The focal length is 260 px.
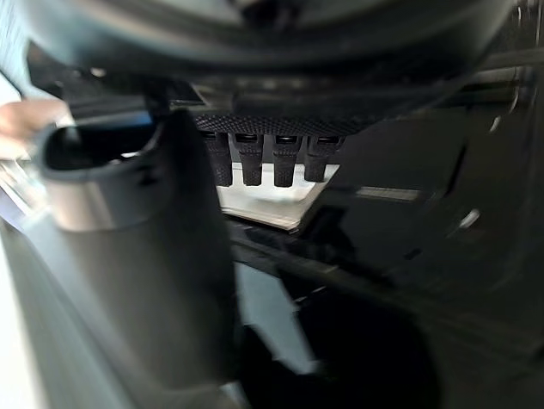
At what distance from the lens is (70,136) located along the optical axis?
0.158 feet

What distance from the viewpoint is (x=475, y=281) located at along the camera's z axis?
0.125 metres

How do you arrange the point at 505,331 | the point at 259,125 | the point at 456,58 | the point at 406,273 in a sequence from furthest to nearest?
1. the point at 406,273
2. the point at 505,331
3. the point at 259,125
4. the point at 456,58

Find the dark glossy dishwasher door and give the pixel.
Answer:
[408,257]

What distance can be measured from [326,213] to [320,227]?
0.010 metres

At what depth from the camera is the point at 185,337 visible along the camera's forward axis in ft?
0.200

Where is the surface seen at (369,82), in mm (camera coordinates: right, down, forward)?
(18, -22, 47)

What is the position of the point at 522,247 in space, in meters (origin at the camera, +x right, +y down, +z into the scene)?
(0.122, 0.021, 0.124)

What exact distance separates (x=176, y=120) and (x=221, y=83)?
1.1 centimetres

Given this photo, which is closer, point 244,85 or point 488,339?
point 244,85

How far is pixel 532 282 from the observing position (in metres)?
0.114

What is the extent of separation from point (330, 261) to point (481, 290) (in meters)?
0.072

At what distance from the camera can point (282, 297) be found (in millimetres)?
132

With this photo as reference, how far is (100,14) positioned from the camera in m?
0.040

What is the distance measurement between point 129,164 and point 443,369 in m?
0.108

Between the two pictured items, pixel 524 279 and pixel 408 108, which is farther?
pixel 524 279

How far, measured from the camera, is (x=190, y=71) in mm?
46

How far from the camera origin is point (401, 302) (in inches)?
3.99
